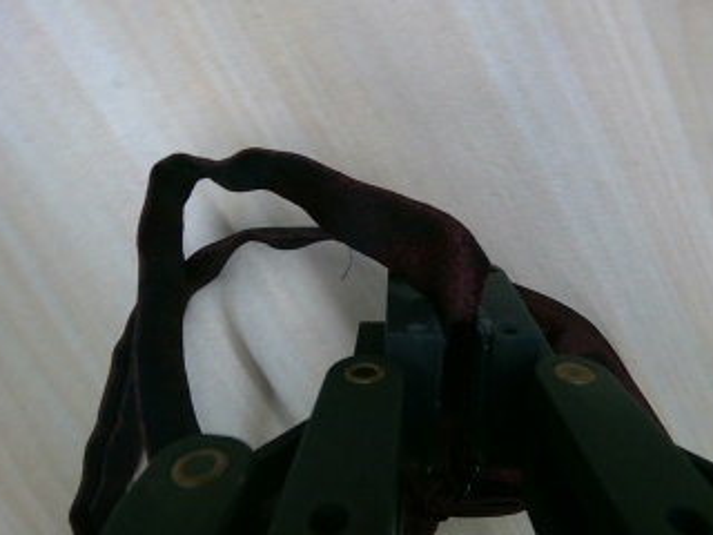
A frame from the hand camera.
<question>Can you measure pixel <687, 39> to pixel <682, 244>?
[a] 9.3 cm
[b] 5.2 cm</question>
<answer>b</answer>
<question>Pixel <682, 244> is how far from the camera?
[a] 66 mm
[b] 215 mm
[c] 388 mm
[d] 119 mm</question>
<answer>d</answer>
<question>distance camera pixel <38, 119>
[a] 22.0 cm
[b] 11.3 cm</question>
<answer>b</answer>
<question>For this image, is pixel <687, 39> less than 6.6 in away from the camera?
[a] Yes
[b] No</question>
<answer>a</answer>
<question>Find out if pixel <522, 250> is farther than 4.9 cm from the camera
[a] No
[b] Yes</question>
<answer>b</answer>
